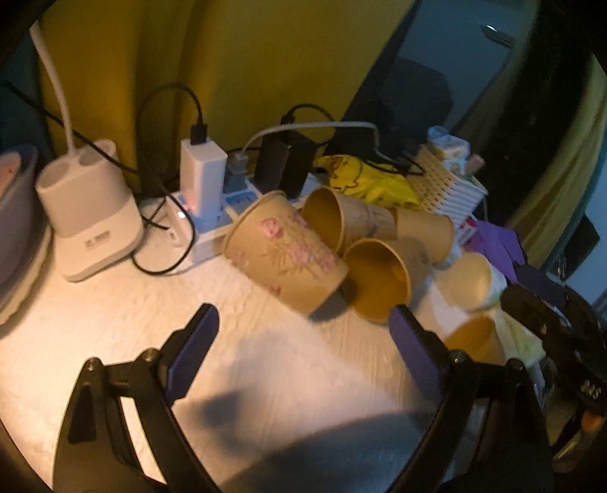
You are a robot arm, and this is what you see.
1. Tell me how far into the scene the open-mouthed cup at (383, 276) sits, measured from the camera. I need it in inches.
It's roughly 9.0 inches from the lens.
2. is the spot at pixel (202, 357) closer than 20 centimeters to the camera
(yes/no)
Yes
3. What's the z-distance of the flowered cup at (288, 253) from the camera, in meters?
That's 0.158 meters.
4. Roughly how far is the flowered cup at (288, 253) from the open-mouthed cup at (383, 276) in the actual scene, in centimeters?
roughly 12.0 centimeters
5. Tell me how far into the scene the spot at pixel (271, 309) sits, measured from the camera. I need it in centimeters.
It's 18.5 centimeters away.
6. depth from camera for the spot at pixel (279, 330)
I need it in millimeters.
The camera is 174 millimeters from the spot at pixel (279, 330).
